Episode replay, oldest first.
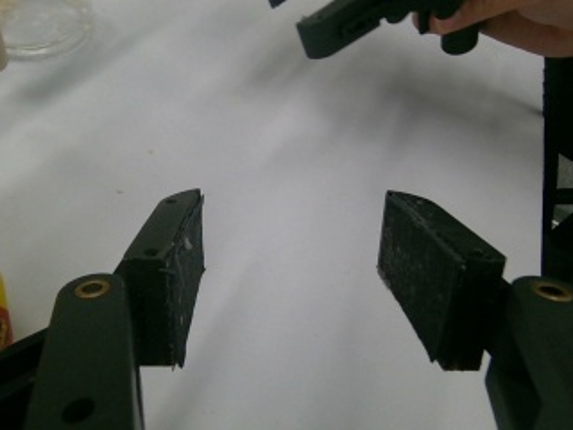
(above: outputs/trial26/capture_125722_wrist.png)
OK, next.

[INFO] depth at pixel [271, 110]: 250 millimeters
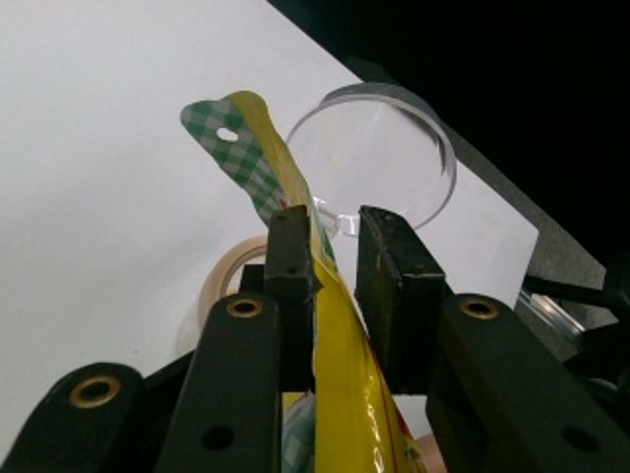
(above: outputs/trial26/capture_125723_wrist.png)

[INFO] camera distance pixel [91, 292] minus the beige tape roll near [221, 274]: 55 millimeters
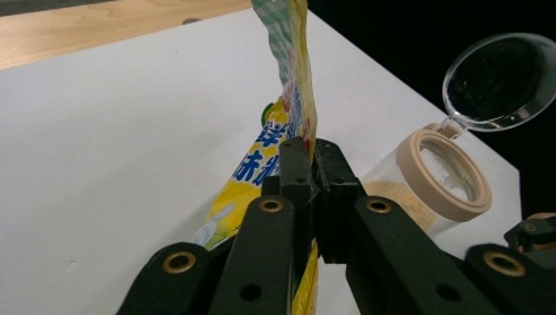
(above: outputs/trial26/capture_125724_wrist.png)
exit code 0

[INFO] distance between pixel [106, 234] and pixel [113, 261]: 19 millimeters
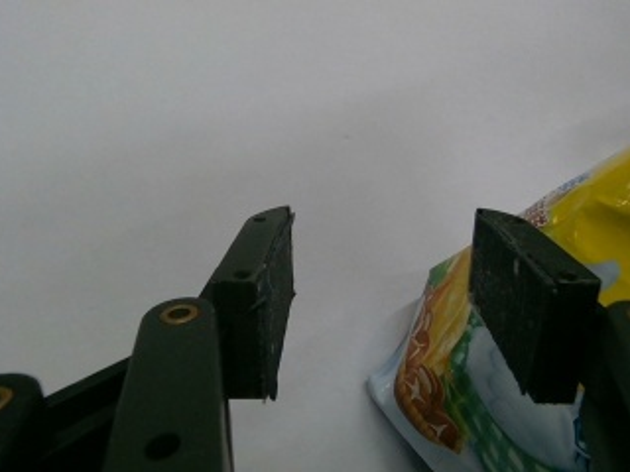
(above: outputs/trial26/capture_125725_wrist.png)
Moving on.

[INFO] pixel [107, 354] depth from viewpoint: 150 millimeters
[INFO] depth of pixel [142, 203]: 182 millimeters
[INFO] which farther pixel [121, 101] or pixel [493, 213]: Pixel [121, 101]
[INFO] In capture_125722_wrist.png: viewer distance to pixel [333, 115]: 267 millimeters
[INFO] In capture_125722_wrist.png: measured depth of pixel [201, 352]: 162 millimeters
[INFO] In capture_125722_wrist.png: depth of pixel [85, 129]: 197 millimeters
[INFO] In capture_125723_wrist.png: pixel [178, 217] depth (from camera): 309 millimeters
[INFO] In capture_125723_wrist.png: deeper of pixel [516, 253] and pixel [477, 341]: Pixel [516, 253]
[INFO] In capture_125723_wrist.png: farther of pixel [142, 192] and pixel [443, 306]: Pixel [142, 192]
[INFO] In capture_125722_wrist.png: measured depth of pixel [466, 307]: 78 millimeters
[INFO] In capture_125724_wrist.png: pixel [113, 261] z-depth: 178 millimeters
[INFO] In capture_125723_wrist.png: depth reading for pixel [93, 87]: 325 millimeters
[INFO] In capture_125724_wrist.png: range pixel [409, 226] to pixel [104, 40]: 367 millimeters
